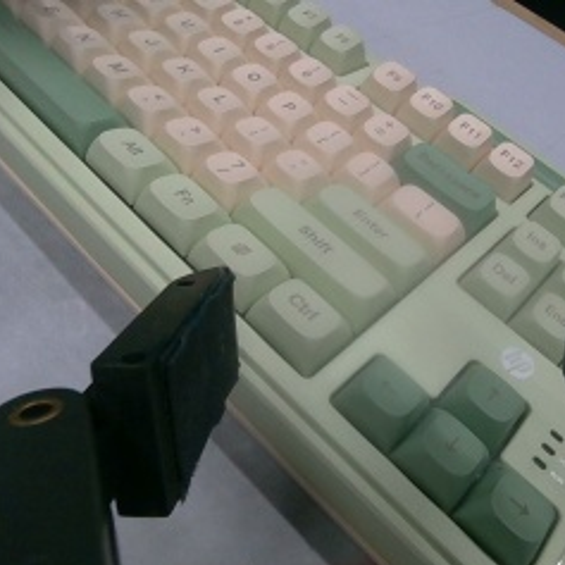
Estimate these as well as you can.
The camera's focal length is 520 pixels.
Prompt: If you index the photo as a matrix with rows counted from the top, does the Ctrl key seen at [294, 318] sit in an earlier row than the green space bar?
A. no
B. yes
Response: A.

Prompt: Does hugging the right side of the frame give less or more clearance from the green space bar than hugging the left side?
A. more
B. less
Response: A.

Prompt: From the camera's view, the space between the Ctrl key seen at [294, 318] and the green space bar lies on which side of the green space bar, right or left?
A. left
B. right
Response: B.

